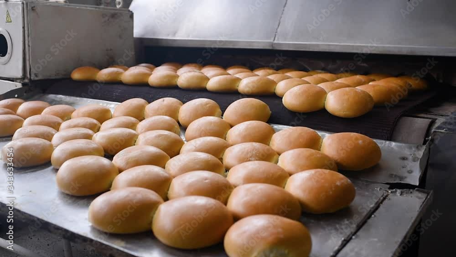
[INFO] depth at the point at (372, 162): 38.0 inches
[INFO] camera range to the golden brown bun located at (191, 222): 29.2 inches
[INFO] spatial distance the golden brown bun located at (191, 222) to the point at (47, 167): 17.1 inches
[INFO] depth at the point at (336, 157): 37.9 inches
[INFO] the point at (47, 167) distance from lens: 40.6 inches
